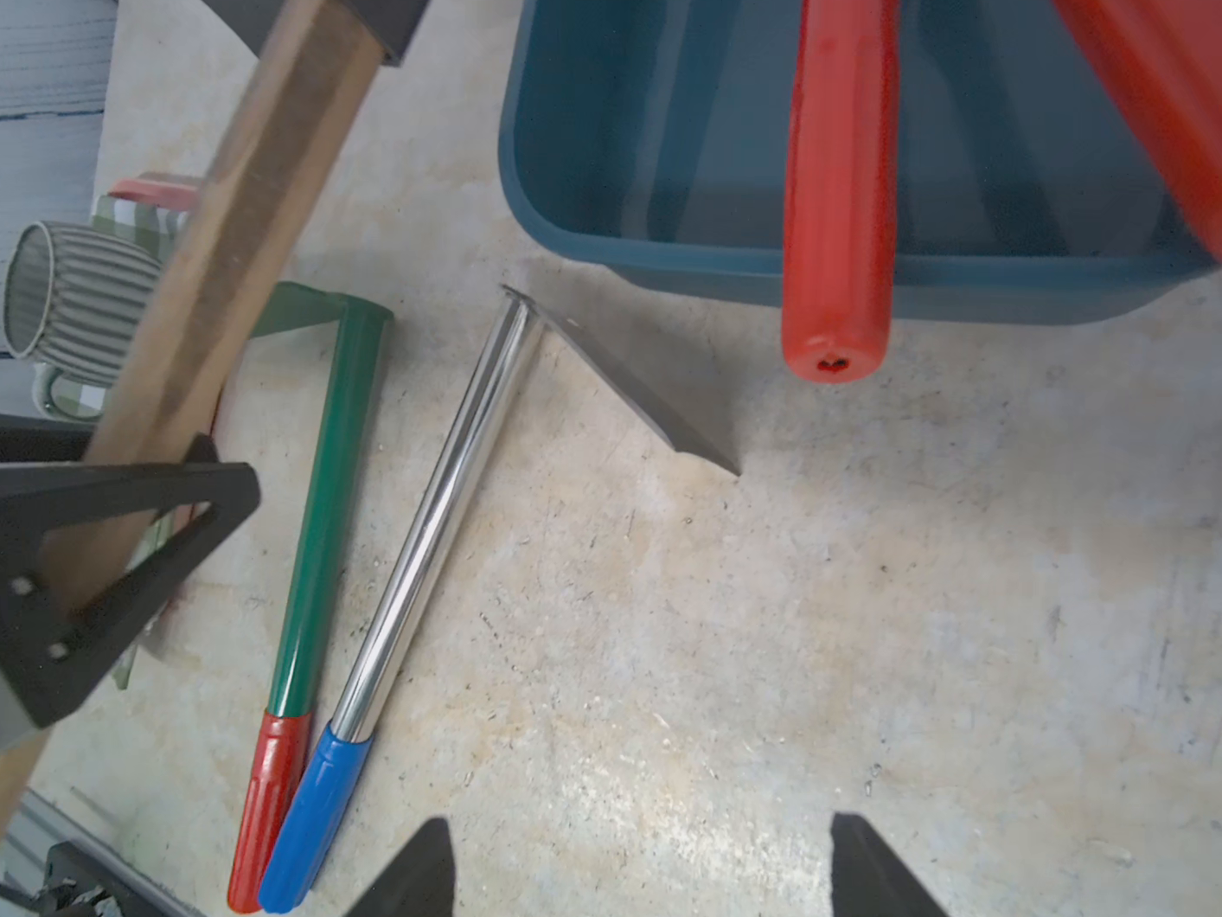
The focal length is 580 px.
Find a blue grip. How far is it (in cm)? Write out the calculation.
Location: (338, 758)
Edge pixels: (275, 913), (344, 742)
Span in the image = sqrt((344 - 275)^2 + (913 - 742)^2) = 184 px
Real span: about 10.1 cm
Depth = focal length * real span / span in the image = 580 * 10.1 / 184 = 31.8 cm
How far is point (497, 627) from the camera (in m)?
0.299
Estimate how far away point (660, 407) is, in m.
0.258
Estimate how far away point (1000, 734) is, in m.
0.198
